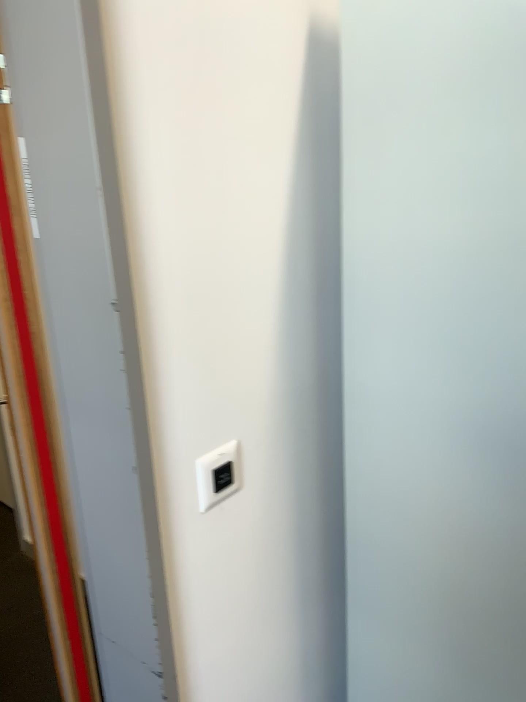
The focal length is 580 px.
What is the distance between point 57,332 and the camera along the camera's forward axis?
0.82 m

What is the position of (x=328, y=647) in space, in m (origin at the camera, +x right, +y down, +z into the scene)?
(0.15, 0.68, 1.30)

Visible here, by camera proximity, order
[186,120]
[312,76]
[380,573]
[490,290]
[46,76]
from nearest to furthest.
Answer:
[46,76], [186,120], [490,290], [312,76], [380,573]

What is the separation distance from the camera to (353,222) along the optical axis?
984 millimetres

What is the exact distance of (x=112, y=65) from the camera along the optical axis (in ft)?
2.26

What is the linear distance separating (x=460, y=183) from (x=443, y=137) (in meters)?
0.07

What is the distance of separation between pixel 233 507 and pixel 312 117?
67cm

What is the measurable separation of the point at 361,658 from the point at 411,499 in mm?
422

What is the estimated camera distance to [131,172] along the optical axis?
731 millimetres

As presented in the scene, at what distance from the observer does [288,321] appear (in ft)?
3.33

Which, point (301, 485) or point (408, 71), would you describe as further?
point (301, 485)

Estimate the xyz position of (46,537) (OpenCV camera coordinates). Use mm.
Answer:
(-379, 341, 1028)

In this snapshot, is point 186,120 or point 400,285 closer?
point 186,120

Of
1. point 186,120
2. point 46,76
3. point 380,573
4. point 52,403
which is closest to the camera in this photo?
point 46,76

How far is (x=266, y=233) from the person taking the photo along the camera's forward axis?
37.1 inches

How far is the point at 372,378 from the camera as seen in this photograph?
1026 millimetres

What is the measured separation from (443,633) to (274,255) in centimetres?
73

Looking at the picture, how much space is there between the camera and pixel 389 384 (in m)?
1.01

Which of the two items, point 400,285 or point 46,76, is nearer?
point 46,76

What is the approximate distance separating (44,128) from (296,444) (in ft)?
2.21

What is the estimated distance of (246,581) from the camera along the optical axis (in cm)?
103

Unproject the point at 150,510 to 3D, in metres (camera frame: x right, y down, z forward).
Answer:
(-0.15, 0.23, 0.81)

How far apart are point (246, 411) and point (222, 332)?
6.0 inches
